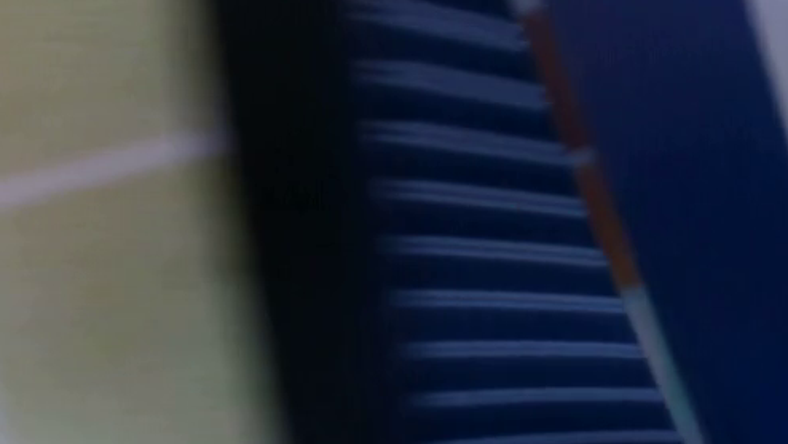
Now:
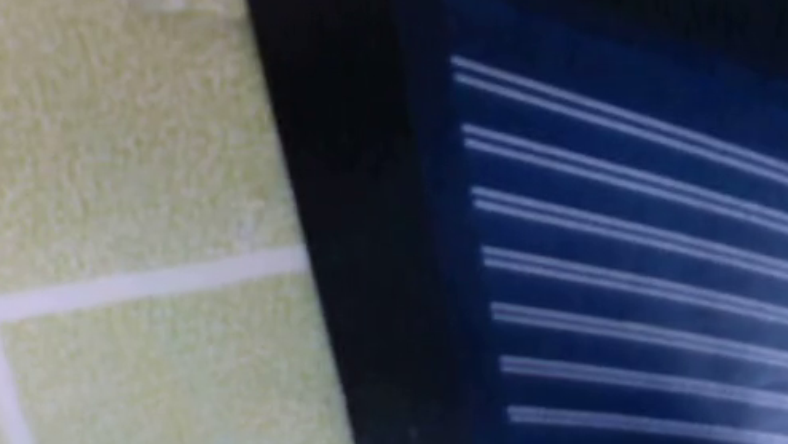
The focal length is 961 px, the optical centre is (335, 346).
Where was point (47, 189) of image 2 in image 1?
out of view
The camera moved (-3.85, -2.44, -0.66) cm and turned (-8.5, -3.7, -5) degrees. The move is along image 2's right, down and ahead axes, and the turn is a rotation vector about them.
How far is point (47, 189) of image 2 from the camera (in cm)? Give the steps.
Match in image 1: out of view, so can't triangulate
Depth by eye ≈ 10.3 cm
